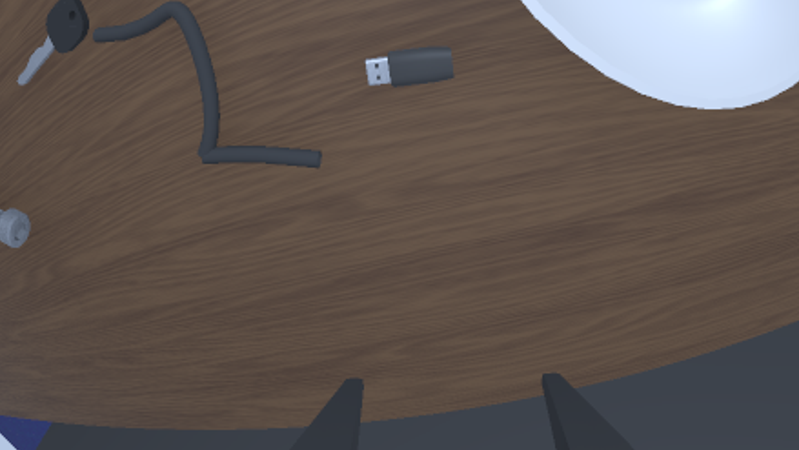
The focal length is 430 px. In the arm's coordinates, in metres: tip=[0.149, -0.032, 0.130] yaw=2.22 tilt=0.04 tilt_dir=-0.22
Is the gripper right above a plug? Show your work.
Plug: at (412, 66)
Spot straight below the gripper: (451, 317)
Error right in the image ≈ -0.014 m
Error up in the image ≈ 0.101 m
Image right, in the arm's axes = (cos(yaw), sin(yaw)) = (cos(2.22), sin(2.22)) = (-0.605, 0.797)
Image up, in the arm's axes = (-sin(yaw), cos(yaw)) = (-0.797, -0.605)
Move = error right × image right + error up × image up = -0.014 × (-0.605, 0.797) + 0.101 × (-0.797, -0.605) = (-0.072, -0.072) m
Goal = tip + move = (0.149, -0.032) + (-0.072, -0.072) = (0.077, -0.104) m
Distance to move = √((-0.072)² + (-0.072)²) = 0.102 m
Lined up (within 0.02 m)? 0.102 ≥ 0.02, so no
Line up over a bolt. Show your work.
Bolt: at (4, 223)
Spot straight below the gripper: (451, 317)
Error right in the image ≈ -0.216 m
Error up in the image ≈ 0.058 m
Image right, in the arm's axes = (cos(yaw), sin(yaw)) = (cos(2.22), sin(2.22)) = (-0.605, 0.797)
Image up, in the arm's axes = (-sin(yaw), cos(yaw)) = (-0.797, -0.605)
Move = error right × image right + error up × image up = -0.216 × (-0.605, 0.797) + 0.058 × (-0.797, -0.605) = (0.084, -0.207) m
Goal = tip + move = (0.149, -0.032) + (0.084, -0.207) = (0.233, -0.239) m
Distance to move = √(0.084² + (-0.207)²) = 0.223 m
Lined up to begin with (within 0.02 m)? 0.223 ≥ 0.02, so no
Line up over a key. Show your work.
Key: at (60, 33)
Spot straight below the gripper: (451, 317)
Error right in the image ≈ -0.147 m
Error up in the image ≈ 0.133 m
Image right, in the arm's axes = (cos(yaw), sin(yaw)) = (cos(2.22), sin(2.22)) = (-0.605, 0.797)
Image up, in the arm's axes = (-sin(yaw), cos(yaw)) = (-0.797, -0.605)
Move = error right × image right + error up × image up = -0.147 × (-0.605, 0.797) + 0.133 × (-0.797, -0.605) = (-0.017, -0.198) m
Goal = tip + move = (0.149, -0.032) + (-0.017, -0.198) = (0.132, -0.230) m
Distance to move = √((-0.017)² + (-0.198)²) = 0.199 m
Lined up to begin with (within 0.02 m)? 0.199 ≥ 0.02, so no
